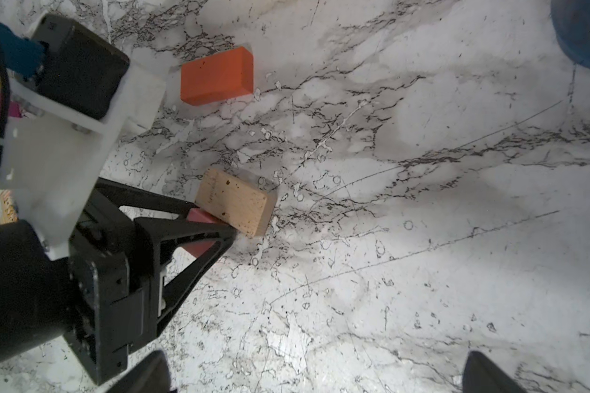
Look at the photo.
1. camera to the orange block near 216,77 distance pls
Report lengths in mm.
241
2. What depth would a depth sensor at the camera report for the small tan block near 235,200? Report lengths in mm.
224
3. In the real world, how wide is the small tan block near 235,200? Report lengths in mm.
30
